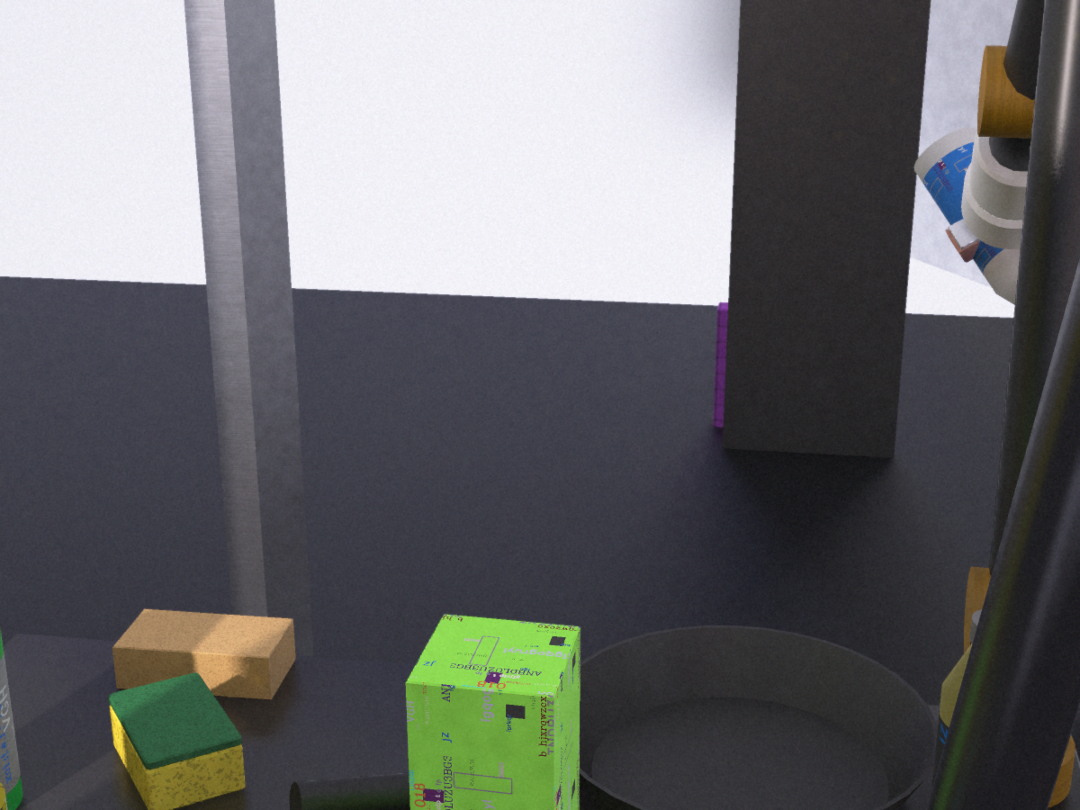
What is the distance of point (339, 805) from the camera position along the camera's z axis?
2.727ft

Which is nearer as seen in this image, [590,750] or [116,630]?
[590,750]

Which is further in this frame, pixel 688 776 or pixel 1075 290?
pixel 688 776

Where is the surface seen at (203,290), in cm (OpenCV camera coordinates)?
(-122.3, -41.8, 555.8)

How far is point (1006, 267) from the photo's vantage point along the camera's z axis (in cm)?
119.2

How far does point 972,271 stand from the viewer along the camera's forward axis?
564.2 centimetres

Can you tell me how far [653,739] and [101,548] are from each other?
269.9 centimetres

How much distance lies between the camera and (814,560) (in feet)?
11.178

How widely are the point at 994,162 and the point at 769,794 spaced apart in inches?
18.36

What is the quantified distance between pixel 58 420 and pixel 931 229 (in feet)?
10.907

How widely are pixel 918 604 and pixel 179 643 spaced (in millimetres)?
2395

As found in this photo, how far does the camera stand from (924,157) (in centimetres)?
124.0

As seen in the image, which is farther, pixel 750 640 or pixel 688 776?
pixel 750 640

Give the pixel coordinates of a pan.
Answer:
(723, 729)

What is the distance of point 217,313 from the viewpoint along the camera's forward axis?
2024mm

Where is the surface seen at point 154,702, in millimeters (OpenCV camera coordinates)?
(-248, 191, 981)

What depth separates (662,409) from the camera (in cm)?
433.8

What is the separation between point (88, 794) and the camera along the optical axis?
952mm
